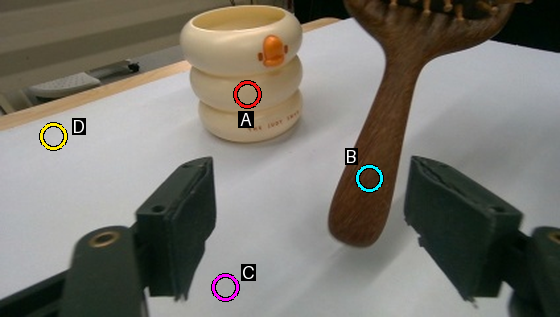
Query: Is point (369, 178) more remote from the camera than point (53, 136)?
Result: no
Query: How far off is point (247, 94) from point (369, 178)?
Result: 13.2 cm
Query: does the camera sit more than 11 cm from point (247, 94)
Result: yes
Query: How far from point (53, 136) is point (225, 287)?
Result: 26.1 cm
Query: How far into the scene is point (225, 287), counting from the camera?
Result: 16.5 cm
